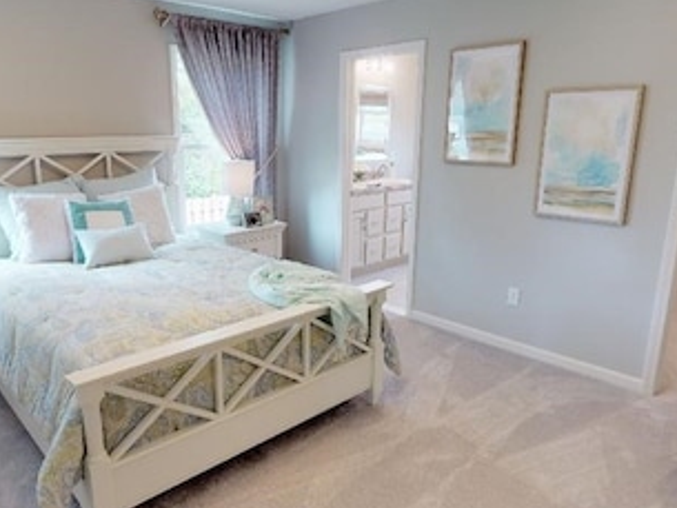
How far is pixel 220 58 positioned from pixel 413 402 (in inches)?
118

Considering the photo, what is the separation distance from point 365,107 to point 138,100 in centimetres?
282

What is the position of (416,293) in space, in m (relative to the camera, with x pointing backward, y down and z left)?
(-4.14, 0.30, -0.57)

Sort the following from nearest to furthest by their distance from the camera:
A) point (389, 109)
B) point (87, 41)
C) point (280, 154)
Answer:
1. point (87, 41)
2. point (280, 154)
3. point (389, 109)

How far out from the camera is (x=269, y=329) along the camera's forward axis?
7.25ft

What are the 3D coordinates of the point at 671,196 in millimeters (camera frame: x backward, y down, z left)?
(-2926, -304, -1714)

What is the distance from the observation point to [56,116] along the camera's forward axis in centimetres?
340

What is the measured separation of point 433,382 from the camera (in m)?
3.18

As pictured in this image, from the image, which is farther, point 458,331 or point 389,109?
point 389,109

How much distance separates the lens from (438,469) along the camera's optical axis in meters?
2.39

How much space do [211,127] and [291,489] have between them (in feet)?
9.94

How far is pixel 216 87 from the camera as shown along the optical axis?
4.20 meters

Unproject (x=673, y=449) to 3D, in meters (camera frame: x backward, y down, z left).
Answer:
(-2.63, 0.91, -1.54)

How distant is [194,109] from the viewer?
4284mm

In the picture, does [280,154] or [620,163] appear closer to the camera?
[620,163]

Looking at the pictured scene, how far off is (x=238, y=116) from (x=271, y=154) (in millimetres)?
502

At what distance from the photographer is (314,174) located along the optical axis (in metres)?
4.71

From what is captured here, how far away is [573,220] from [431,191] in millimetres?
980

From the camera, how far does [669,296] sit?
302 cm

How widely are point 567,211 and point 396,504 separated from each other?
6.66ft

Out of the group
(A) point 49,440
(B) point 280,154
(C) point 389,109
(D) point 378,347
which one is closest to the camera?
(A) point 49,440

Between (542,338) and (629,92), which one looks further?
(542,338)

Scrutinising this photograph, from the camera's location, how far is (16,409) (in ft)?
7.63
